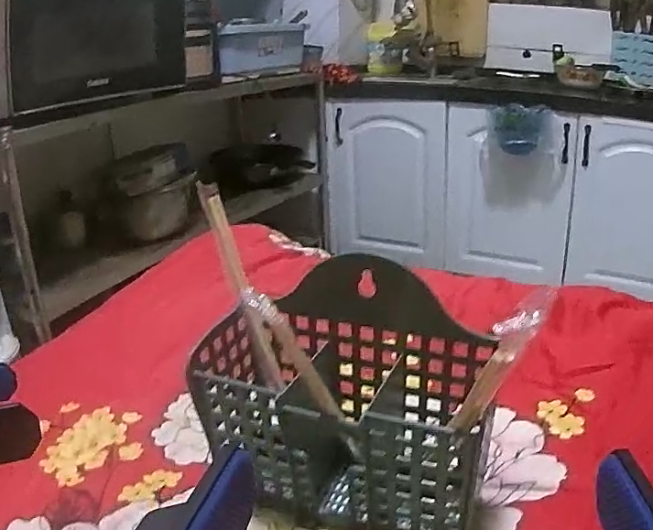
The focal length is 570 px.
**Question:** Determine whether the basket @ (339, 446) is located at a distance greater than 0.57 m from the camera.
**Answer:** no

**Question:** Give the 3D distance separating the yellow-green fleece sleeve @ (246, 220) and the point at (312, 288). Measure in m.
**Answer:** not in frame

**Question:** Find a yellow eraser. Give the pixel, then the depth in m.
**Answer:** not in this picture

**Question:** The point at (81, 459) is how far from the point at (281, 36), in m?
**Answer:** 1.557

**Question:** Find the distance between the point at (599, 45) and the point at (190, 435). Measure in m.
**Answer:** 2.054

